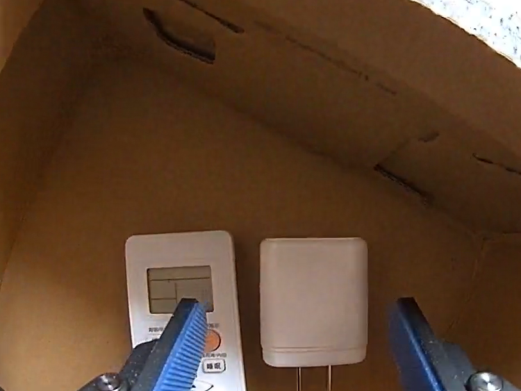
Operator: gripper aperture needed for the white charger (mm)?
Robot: 41 millimetres
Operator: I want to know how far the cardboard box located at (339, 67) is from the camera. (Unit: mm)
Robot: 98 millimetres
